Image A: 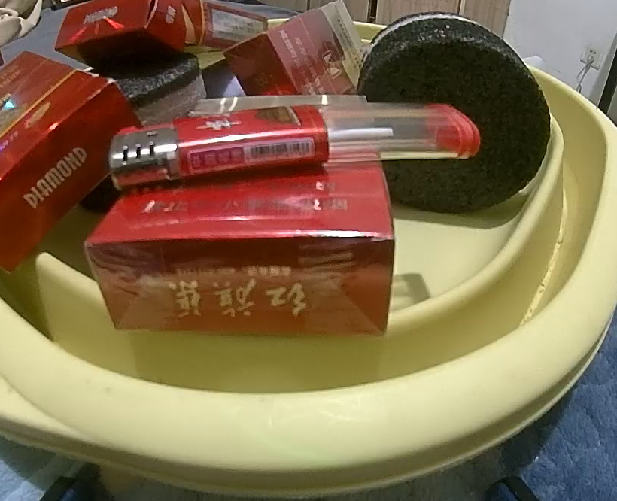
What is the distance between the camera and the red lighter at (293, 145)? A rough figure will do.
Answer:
9 cm
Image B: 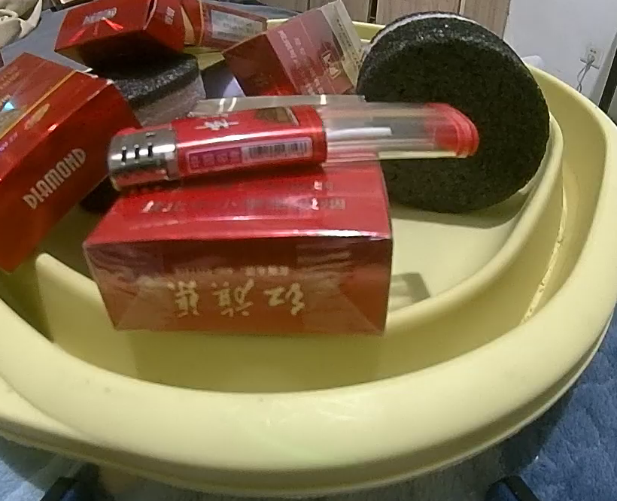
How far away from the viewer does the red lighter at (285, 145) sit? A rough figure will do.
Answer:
9 cm
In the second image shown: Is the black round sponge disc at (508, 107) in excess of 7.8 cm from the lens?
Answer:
yes
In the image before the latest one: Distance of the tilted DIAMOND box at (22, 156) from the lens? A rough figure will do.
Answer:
10 cm
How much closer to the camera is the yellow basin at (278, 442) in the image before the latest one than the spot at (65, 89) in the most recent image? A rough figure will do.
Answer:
5 cm
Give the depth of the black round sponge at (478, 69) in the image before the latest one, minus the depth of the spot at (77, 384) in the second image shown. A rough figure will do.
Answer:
6 cm
